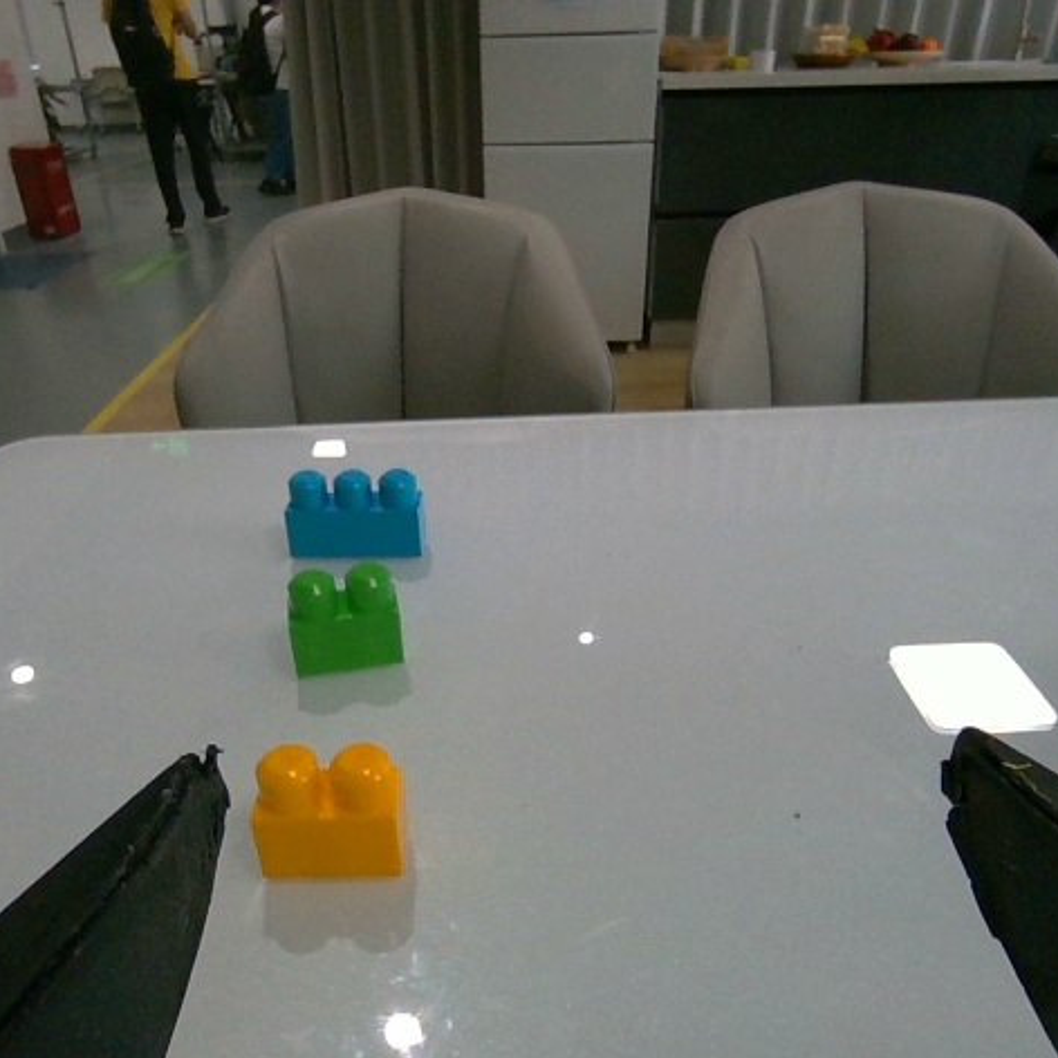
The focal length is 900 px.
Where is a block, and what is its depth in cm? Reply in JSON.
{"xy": [326, 823], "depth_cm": 37.4}
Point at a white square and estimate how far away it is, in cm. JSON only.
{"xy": [962, 684], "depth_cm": 49.6}
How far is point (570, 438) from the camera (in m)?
0.839
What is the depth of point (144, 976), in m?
0.081
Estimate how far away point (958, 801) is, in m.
0.098
